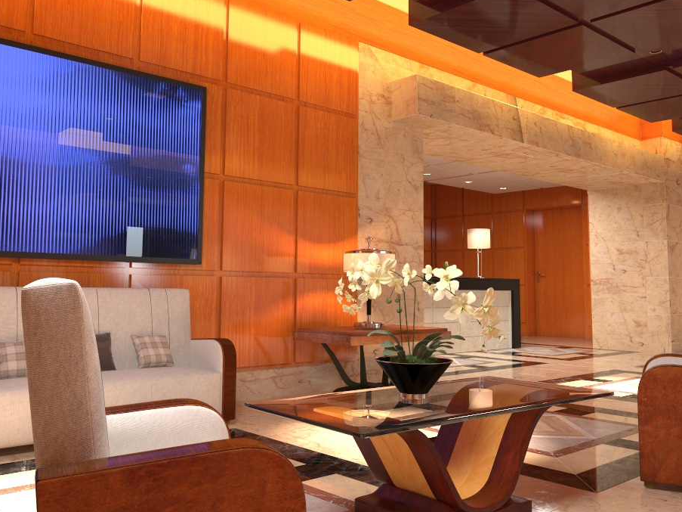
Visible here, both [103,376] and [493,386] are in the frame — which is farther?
[103,376]

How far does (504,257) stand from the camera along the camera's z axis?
48.2ft

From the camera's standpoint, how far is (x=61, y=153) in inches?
181

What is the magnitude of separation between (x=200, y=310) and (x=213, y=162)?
1220 mm

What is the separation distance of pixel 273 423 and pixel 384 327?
1665 millimetres

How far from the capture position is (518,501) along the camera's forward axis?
2892 mm

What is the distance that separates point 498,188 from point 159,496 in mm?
12387

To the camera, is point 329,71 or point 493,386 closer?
point 493,386

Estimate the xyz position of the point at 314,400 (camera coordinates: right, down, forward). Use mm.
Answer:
(-109, 591, 2784)

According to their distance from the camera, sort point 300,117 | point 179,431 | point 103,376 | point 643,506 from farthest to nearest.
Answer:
point 300,117 → point 103,376 → point 643,506 → point 179,431

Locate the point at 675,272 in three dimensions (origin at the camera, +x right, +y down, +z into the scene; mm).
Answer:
(5468, 264, 11133)

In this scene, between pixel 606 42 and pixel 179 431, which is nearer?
pixel 179 431

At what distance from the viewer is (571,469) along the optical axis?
3695 mm

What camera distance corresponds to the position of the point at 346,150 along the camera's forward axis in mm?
6546

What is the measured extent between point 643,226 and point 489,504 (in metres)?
9.67

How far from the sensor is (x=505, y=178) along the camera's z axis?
39.3ft

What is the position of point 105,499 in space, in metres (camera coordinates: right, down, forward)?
(-0.47, 0.49, 1.36)

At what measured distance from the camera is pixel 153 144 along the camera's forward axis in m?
5.07

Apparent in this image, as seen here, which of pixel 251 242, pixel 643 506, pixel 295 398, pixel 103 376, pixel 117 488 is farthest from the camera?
pixel 251 242

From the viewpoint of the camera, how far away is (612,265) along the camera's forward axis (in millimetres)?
11596

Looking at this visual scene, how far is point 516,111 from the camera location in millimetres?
8097

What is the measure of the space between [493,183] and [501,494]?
33.4ft

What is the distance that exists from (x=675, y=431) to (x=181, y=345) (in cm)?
319
